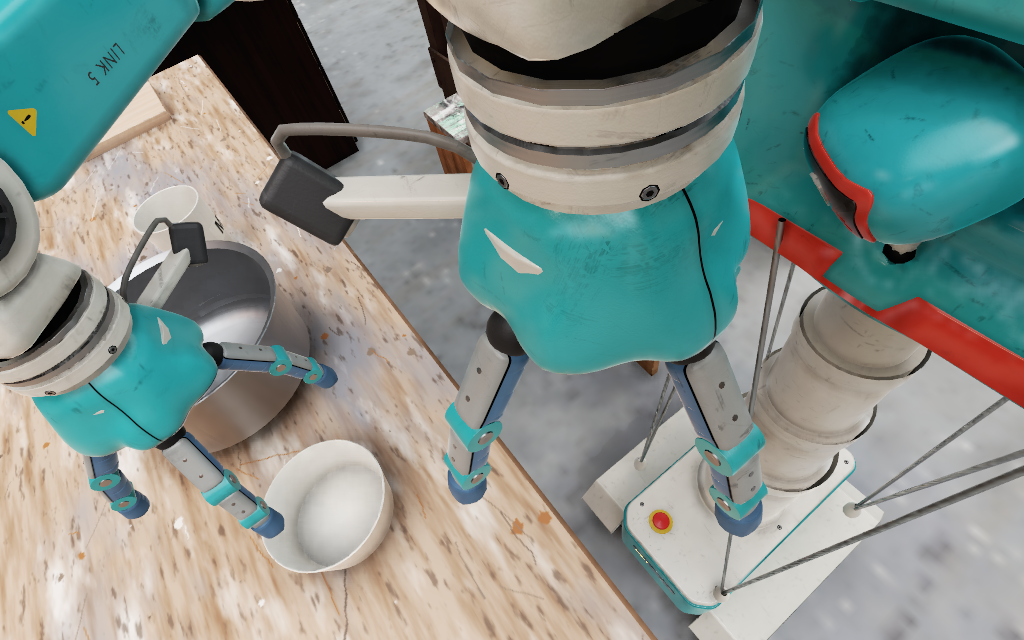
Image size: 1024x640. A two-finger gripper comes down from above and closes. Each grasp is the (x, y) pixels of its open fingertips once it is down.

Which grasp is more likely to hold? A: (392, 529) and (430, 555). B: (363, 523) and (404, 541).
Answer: B

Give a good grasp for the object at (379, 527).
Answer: [[364, 527], [398, 545]]

